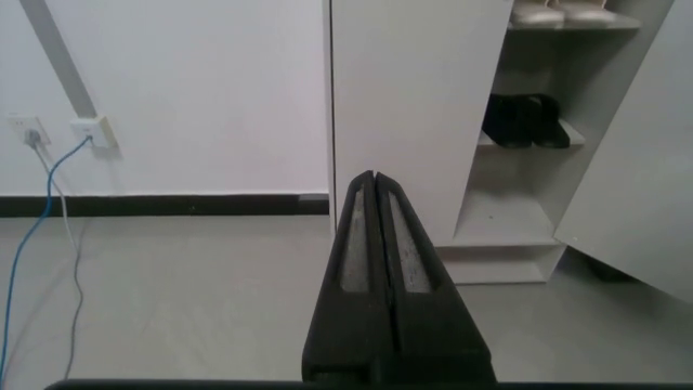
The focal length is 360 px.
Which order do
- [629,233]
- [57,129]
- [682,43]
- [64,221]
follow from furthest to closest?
1. [64,221]
2. [57,129]
3. [629,233]
4. [682,43]

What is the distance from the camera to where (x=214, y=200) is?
112.0cm

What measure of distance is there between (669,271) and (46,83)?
58.64 inches

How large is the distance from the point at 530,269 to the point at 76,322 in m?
1.19

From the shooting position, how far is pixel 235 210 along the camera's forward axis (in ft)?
3.75

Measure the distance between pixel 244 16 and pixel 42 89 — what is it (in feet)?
1.85

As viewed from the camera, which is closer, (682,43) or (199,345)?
(682,43)

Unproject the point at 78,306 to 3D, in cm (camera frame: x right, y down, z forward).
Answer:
(-68.8, 27.4, 90.8)

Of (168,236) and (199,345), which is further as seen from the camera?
(168,236)

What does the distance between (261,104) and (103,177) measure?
55.7 cm

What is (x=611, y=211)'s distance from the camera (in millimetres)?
735

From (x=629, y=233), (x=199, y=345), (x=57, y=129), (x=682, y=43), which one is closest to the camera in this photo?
(x=682, y=43)

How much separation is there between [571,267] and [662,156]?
473 mm

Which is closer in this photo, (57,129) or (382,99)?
(382,99)

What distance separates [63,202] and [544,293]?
143.4cm

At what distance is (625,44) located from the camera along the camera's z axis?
2.142 feet

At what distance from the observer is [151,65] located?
2.856ft

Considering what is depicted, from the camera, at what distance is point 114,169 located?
3.451 ft

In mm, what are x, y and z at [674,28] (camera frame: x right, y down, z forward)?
(522, -271, 553)

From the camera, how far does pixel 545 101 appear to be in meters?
0.82

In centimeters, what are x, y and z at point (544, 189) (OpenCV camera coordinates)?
(53.0, -3.0, 93.3)

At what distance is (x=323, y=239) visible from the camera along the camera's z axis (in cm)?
108.1

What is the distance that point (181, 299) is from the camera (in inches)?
36.42
